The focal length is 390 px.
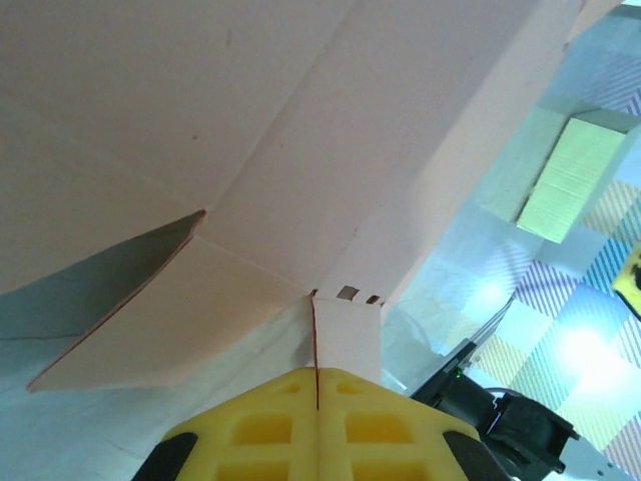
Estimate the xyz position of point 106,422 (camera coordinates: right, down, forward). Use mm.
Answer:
(-53, 46, 100)

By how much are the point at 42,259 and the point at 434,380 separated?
0.496 m

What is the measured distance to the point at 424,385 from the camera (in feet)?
1.541

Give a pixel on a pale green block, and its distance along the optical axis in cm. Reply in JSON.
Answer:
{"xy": [570, 176], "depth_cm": 32.6}

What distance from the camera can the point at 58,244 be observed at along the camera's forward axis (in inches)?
2.58

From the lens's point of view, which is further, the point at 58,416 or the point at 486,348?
the point at 486,348

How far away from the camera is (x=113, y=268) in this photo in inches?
3.05

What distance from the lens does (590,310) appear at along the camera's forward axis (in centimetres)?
68.1

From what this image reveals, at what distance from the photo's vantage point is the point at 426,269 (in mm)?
235

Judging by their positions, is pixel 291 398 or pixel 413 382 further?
pixel 413 382

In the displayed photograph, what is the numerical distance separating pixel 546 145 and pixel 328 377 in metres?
0.304

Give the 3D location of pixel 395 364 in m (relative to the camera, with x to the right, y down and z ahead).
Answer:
(0.062, 0.094, 0.302)

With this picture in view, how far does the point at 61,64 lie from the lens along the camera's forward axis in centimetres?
5.3

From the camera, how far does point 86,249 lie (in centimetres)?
6.9

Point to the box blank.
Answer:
(300, 129)

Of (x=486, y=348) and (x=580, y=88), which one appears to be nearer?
(x=580, y=88)

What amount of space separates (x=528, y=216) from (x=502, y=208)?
7.5 centimetres

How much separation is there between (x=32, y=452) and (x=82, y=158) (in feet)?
0.233

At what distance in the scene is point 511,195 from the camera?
30.2 cm
